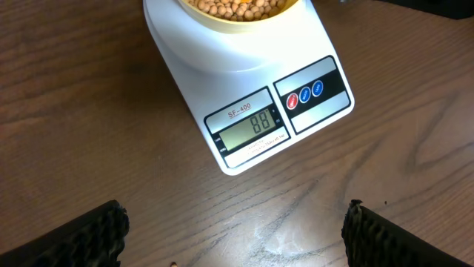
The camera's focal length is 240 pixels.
[request] fingertips to the scale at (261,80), forward component along the tool axis only? (Unit: millimetres)
[reply] ~152 mm
[request] In the photo, does the scale appear to the left of the hand?
[reply] No
[request] By how much, and which way, is the pale-yellow bowl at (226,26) off to the side of the gripper? (Unit: millimetres)
[reply] Left by 9 mm
